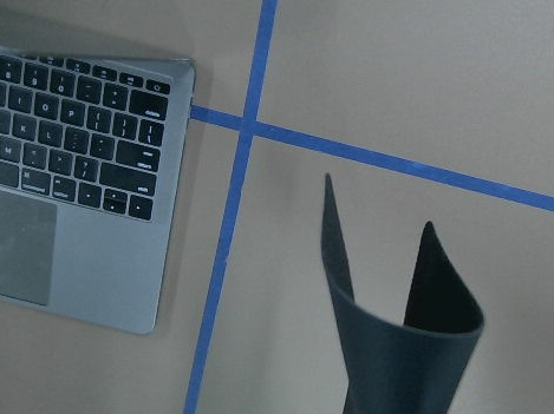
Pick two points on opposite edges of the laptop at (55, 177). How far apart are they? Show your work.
Real size ≈ 21.6 cm
Edges: (35, 307), (79, 30)
Size in pixels = √((79 − 35)² + (307 − 30)²) = 280 px
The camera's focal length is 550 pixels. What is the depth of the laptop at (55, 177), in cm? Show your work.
Distance = focal length × real size / size in pixels = 550 × 21.6 / 280 = 42.4 cm
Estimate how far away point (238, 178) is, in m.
0.41
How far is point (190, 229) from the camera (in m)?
0.42
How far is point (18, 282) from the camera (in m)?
0.43
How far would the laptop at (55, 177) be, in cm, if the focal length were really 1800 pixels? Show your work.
Distance = focal length × real size / size in pixels = 1800 × 21.6 / 280 = 138.9 cm
